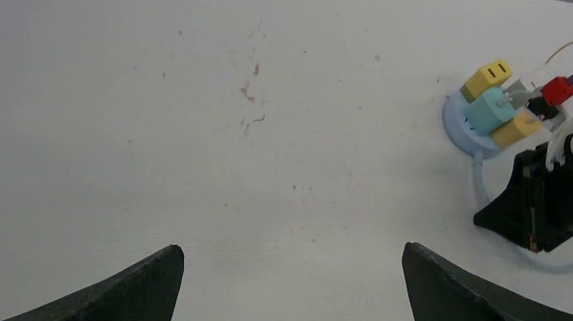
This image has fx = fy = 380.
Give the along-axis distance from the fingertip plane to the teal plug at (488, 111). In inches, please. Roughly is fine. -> 11
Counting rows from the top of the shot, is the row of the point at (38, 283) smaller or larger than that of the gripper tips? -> larger
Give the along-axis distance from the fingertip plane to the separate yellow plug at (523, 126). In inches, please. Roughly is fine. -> 10
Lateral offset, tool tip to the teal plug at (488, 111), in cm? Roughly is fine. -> 21 to the right
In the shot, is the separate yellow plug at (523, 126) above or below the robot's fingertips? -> above
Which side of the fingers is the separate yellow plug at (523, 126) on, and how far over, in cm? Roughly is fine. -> 25 to the right
